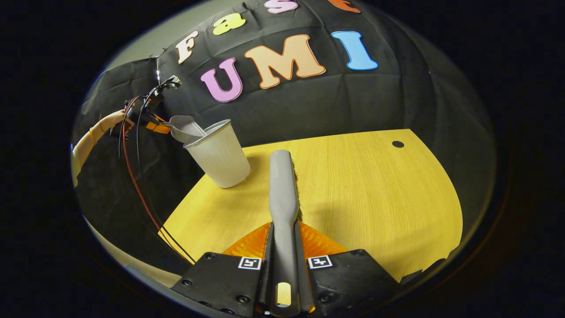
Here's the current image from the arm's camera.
Q: The spot at column 374, row 213 and the spot at column 290, row 244: which is further from the camera?
A: Farther: the spot at column 374, row 213
Q: What distance separates the spot at column 194, row 216 from the camera in meters?
A: Roughly 0.500 m.
Q: Compare the spot at column 358, row 229 with the spot at column 311, row 195: which one is closer to the camera?
A: The spot at column 358, row 229.
Q: Quick one: depth of the spot at column 287, row 254 in meters?
A: 0.090 m or so.
Q: Please give distance of the spot at column 324, row 181 from the spot at column 311, row 195. Report lengths in meters.
A: Close to 0.085 m.
